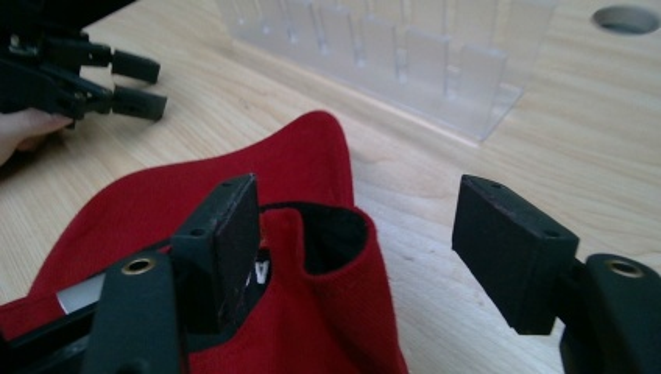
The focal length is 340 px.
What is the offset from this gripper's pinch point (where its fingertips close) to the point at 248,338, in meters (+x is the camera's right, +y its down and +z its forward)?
(-0.051, 0.073, 0.063)

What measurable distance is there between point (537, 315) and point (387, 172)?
0.543ft

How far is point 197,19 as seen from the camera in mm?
415

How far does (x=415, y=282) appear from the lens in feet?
0.616

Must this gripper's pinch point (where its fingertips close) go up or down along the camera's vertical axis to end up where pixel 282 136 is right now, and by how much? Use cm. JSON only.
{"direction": "up", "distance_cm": 4.4}

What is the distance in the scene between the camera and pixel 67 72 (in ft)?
0.831

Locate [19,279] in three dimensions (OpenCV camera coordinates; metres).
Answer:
(-0.209, 0.063, 0.227)

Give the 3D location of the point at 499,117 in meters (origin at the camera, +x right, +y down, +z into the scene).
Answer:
(0.125, -0.051, 0.248)

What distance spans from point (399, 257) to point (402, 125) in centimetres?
10.8

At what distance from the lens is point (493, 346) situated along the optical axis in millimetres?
164

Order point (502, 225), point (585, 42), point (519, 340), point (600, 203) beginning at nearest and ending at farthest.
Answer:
1. point (502, 225)
2. point (519, 340)
3. point (600, 203)
4. point (585, 42)

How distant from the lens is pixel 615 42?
0.917ft

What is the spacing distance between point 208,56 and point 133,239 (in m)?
0.223

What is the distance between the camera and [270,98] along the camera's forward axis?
30.3cm

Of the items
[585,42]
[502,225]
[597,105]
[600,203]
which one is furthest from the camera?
[585,42]

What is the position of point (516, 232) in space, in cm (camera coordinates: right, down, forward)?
(4.2, 1.0, 7.6)

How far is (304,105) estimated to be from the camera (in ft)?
0.952

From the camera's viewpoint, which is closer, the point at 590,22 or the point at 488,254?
the point at 488,254

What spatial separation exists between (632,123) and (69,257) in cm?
38.1

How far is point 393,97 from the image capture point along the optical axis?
0.877 ft

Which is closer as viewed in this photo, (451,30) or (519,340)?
(519,340)

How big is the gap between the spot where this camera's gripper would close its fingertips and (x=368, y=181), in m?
0.123

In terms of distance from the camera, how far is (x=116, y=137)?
30.2 centimetres

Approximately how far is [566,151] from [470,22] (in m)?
0.116

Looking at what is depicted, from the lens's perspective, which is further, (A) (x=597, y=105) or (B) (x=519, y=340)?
(A) (x=597, y=105)

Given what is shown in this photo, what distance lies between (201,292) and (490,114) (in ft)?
0.678

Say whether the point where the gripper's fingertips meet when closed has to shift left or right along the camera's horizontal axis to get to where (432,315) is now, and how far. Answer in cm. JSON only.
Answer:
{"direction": "right", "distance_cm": 4.5}
